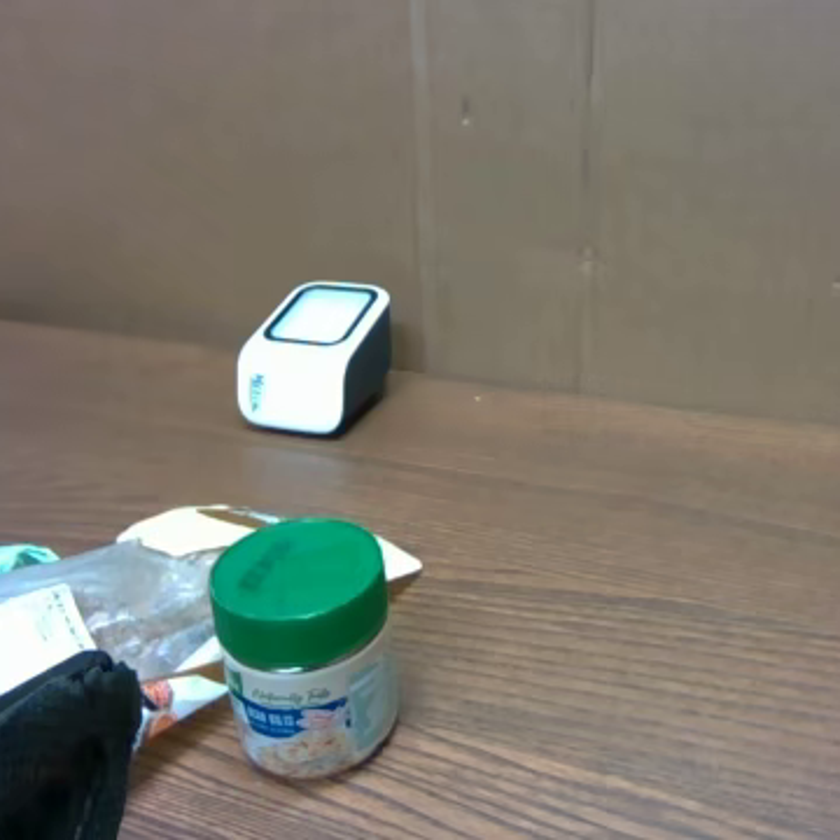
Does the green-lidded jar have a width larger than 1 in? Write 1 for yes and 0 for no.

1

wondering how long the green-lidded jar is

From one end to the other, the green-lidded jar is roughly 3.9 in.

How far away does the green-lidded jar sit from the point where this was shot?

The camera is separated from the green-lidded jar by 11.3 in.

